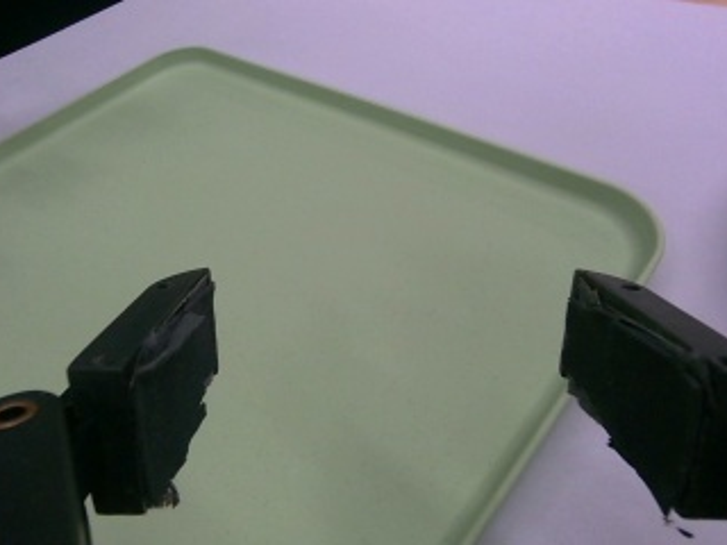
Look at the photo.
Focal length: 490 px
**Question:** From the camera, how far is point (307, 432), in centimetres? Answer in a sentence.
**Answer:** Point (307, 432) lies at roughly 18.1 centimetres from the camera.

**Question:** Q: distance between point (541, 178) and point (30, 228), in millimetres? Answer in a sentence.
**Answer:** Point (30, 228) lies at a distance from point (541, 178) of about 288 millimetres.

